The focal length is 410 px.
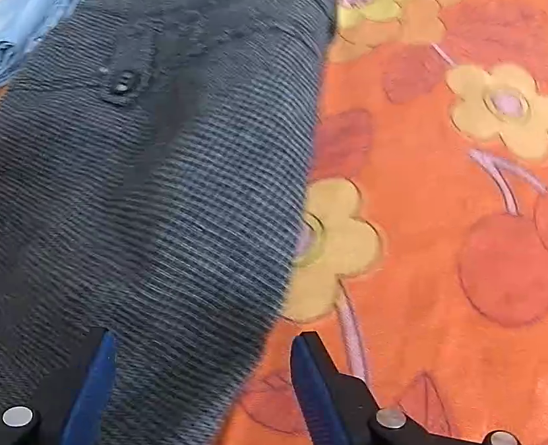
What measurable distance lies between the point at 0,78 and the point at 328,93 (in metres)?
0.313

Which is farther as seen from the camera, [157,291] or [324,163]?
[324,163]

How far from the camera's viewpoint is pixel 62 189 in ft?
0.591

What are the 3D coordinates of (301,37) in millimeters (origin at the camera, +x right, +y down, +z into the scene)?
(15, -85, 176)

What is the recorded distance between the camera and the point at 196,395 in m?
0.123

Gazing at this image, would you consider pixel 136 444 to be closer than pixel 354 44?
Yes

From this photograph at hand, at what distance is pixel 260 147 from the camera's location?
152mm

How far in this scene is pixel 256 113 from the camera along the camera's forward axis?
15.5 centimetres

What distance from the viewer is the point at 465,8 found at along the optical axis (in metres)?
0.227

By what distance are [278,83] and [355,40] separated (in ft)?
0.314

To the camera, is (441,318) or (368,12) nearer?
(441,318)

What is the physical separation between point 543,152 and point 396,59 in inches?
3.76

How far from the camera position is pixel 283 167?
6.02 inches

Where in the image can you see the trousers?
(130, 188)

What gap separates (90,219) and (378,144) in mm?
133

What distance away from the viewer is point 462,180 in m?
0.162

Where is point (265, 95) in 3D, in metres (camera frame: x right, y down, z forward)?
(-0.002, -0.051, 0.158)

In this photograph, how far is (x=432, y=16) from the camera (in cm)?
22.6
